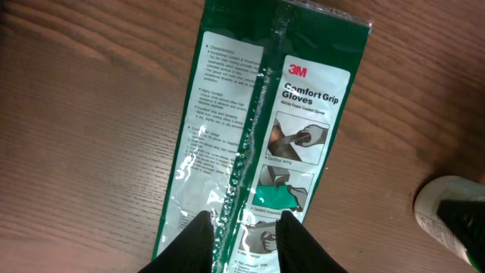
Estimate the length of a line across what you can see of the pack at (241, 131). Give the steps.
Real size ≈ 13.4 cm
Edges: (182, 118), (328, 152)
Size in pixels = √((328 − 182)² + (152 − 118)²) = 150 px
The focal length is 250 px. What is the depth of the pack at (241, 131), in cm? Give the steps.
Distance from the camera = focal length × real size ÷ size in pixels = 250 × 13.4 ÷ 150 = 22.3 cm
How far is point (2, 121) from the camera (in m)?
0.209
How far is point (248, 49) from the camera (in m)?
0.201
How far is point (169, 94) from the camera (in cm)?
21.5
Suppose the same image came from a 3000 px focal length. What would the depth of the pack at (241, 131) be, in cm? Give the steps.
Distance from the camera = focal length × real size ÷ size in pixels = 3000 × 13.4 ÷ 150 = 268.0 cm
